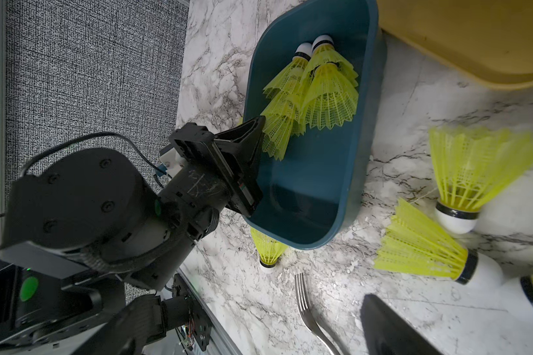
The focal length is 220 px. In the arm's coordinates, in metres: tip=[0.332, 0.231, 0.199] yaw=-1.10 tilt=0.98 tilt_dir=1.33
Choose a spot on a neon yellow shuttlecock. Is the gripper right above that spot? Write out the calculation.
Neon yellow shuttlecock: pixel (279, 132)
Where the gripper would land: (376, 265)
Gap right in the picture ≈ -0.100 m
Gap up in the picture ≈ 0.133 m
Picture right, in the arm's axes = (cos(yaw), sin(yaw)) = (cos(-1.10), sin(-1.10)) = (0.454, -0.891)
Picture up, in the arm's axes = (-sin(yaw), cos(yaw)) = (0.891, 0.454)
Move = gap right * picture right + gap up * picture up = -0.100 * (0.454, -0.891) + 0.133 * (0.891, 0.454) = (0.073, 0.149) m
Goal = tip + move = (0.332, 0.231) + (0.073, 0.149) = (0.405, 0.380) m
Length of the move = sqrt(0.073^2 + 0.149^2) = 0.166 m
Lined up (within 0.02 m)? 0.166 >= 0.02, so no
